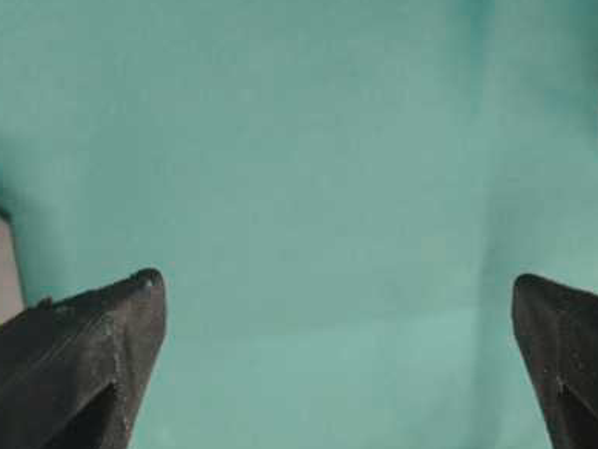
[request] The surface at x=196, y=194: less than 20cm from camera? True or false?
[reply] false
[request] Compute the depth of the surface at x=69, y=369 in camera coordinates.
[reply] I'd estimate 12.4cm.
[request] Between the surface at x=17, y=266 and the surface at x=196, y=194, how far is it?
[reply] About 7.3cm.
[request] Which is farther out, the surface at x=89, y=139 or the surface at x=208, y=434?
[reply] The surface at x=208, y=434, by depth.
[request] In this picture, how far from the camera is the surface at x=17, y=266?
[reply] Estimated at 37.8cm.
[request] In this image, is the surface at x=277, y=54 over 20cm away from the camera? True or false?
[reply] true
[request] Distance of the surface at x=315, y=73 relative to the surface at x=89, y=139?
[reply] ~8.9cm
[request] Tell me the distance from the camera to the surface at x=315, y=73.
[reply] That's 37.4cm.
